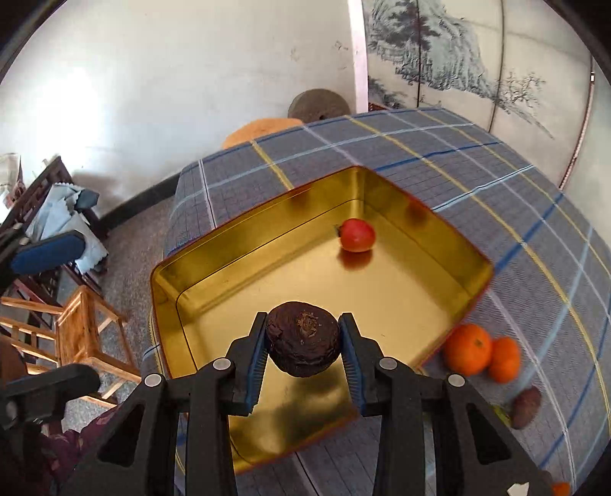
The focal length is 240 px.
Question: How wide must the gripper open to fit around the red fruit at (357,236)? [cm]
Answer: I'd estimate 3 cm.

Question: I'm trying to figure out if the red fruit at (357,236) or the small orange at (467,348) is closer to the camera. Which?
Answer: Going with the small orange.

Question: What is the depth value of the gold tin tray? [cm]
Answer: Roughly 20 cm.

